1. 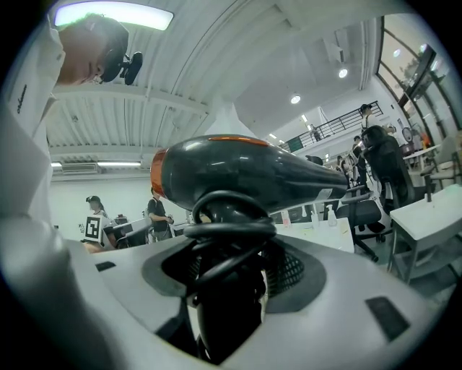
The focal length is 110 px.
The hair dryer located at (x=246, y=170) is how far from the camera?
Looking through the camera, the hair dryer located at (x=246, y=170) is about 0.09 meters away.
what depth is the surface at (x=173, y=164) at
The estimated depth of the surface at (x=173, y=164) from the camera is 0.09 meters.
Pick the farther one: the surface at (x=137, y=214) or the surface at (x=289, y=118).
In this photo, of the surface at (x=137, y=214) and the surface at (x=289, y=118), the more distant one is the surface at (x=289, y=118).
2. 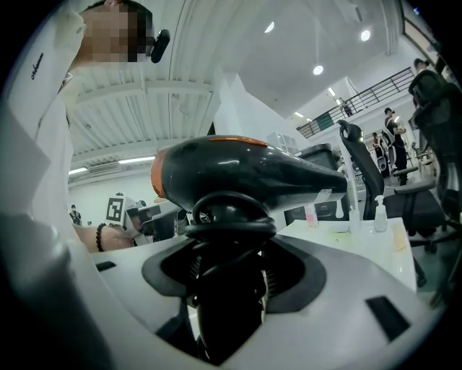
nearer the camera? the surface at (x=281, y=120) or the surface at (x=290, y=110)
Of the two, the surface at (x=281, y=120) and the surface at (x=290, y=110), the one nearest the camera is the surface at (x=281, y=120).
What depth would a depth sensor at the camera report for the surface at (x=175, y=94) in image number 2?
Seen from the camera, the surface at (x=175, y=94) in image number 2 lies at a depth of 1.53 meters.
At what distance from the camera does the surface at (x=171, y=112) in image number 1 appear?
The z-distance from the camera to the surface at (x=171, y=112) in image number 1 is 1.78 meters.
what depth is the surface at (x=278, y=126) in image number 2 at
The range from the camera to the surface at (x=278, y=126) in image number 2 is 3.07 meters.
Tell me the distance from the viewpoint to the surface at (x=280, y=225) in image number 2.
From where the picture was taken, the surface at (x=280, y=225) in image number 2 is about 0.91 meters away.
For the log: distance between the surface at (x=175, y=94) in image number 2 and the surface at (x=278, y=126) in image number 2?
Straight-line distance, the surface at (x=175, y=94) in image number 2 to the surface at (x=278, y=126) in image number 2: 2.95 meters.
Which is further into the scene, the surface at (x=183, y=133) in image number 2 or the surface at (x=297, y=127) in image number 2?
Of the surface at (x=183, y=133) in image number 2 and the surface at (x=297, y=127) in image number 2, the one sitting further away is the surface at (x=297, y=127) in image number 2.
